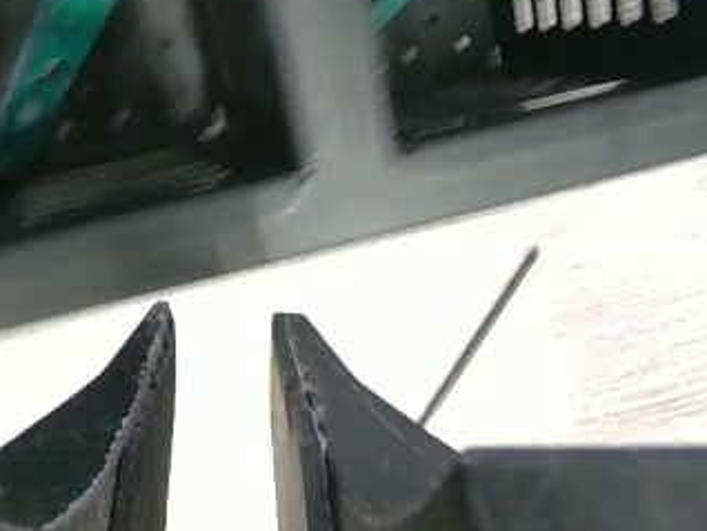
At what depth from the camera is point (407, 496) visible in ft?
0.242

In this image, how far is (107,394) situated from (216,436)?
0.213 m

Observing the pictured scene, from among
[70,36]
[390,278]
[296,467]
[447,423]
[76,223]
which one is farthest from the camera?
[447,423]

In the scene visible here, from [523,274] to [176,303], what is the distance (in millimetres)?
128

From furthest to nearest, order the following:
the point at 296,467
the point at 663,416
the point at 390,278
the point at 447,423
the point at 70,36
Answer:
1. the point at 663,416
2. the point at 447,423
3. the point at 390,278
4. the point at 70,36
5. the point at 296,467

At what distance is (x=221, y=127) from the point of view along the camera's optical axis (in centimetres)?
26.2

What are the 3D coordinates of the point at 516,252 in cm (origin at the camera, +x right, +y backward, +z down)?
(5.9, -32.9, -0.5)

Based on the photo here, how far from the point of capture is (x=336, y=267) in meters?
0.309

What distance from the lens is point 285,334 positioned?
0.134 metres

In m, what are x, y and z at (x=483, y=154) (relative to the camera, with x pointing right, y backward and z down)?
(0.025, -0.173, -0.022)

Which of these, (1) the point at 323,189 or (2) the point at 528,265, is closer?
(1) the point at 323,189

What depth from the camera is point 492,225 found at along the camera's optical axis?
1.061 ft

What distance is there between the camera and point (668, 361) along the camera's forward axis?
1.179 ft

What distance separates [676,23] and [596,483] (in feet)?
0.607

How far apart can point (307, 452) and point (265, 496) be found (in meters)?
0.244

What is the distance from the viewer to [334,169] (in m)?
0.164

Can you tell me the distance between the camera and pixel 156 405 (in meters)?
0.105

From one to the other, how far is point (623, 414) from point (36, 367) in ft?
0.738

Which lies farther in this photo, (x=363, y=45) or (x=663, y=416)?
(x=663, y=416)

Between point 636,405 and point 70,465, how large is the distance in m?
0.313

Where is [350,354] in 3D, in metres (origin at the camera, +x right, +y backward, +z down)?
(-0.002, -0.319, 0.032)

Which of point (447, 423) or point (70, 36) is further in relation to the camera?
point (447, 423)

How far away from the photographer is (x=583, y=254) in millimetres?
338
